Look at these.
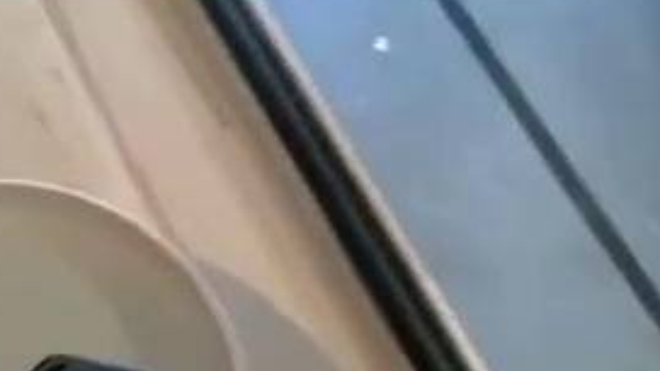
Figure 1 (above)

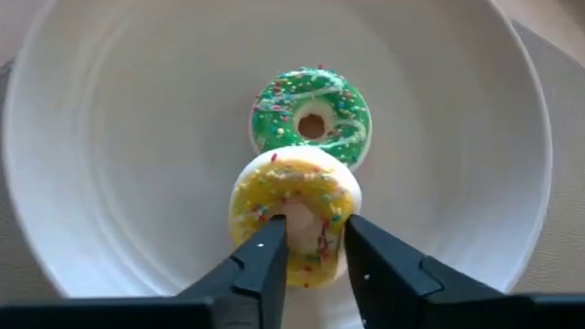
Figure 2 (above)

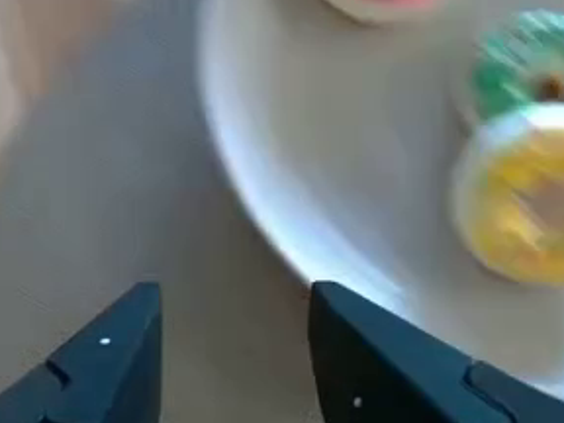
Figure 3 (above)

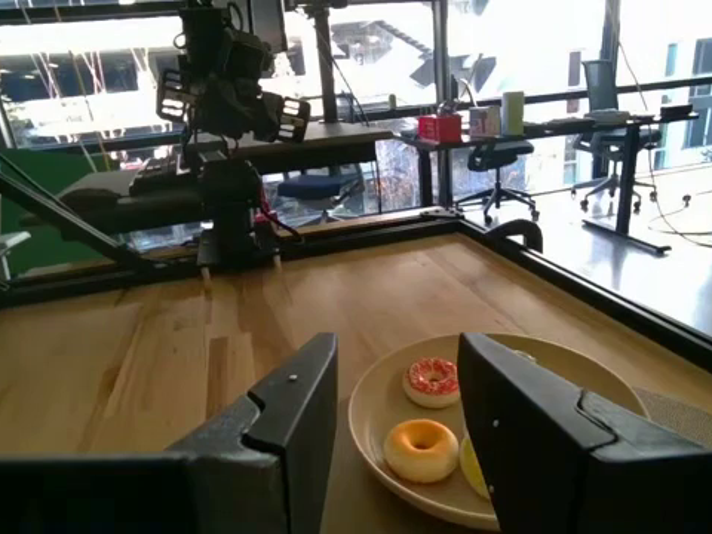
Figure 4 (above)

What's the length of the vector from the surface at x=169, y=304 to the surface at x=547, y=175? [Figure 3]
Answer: Approximately 0.112m.
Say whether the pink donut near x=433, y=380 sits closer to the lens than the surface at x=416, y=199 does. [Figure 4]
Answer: yep
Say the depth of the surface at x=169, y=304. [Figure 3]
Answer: Maybe 0.198m.
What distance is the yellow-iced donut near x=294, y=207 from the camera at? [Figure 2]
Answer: The yellow-iced donut near x=294, y=207 sits about 0.101m away.
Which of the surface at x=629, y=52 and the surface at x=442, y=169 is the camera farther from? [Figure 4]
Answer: My answer is the surface at x=629, y=52.
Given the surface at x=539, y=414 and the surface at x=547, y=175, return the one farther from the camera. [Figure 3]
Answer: The surface at x=547, y=175, it's more distant.
